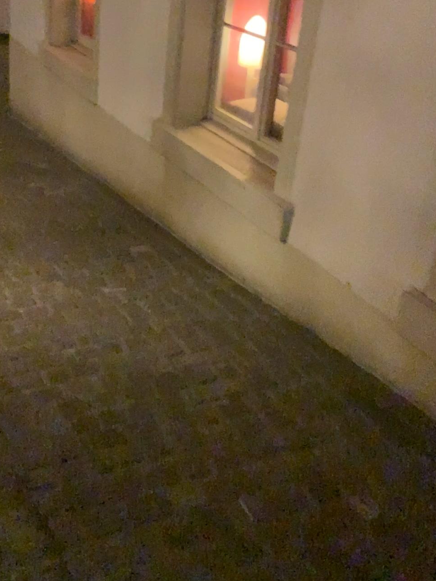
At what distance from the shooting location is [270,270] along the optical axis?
3014 mm

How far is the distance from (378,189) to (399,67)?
1.31 feet

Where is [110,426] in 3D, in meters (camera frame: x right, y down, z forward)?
(-0.32, 0.40, 2.20)

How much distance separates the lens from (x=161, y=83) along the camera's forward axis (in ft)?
12.2

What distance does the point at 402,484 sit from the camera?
1.99 metres

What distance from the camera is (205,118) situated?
12.3 ft

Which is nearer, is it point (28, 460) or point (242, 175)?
point (28, 460)

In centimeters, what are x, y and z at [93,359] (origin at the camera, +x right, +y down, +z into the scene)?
(-44, 24, 257)

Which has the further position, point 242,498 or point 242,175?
point 242,175

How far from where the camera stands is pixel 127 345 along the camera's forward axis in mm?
2675

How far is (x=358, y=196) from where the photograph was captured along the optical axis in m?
2.48

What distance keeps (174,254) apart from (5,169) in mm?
1884

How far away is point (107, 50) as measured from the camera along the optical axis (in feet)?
14.4

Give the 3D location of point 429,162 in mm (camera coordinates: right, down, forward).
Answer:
(637, -386, 2164)

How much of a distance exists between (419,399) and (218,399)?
0.63 meters

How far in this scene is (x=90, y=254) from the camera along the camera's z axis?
138 inches

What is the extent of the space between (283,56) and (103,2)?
1.69m

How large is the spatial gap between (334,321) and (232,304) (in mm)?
509

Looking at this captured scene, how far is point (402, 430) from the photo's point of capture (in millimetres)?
2219

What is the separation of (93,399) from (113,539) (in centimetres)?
62
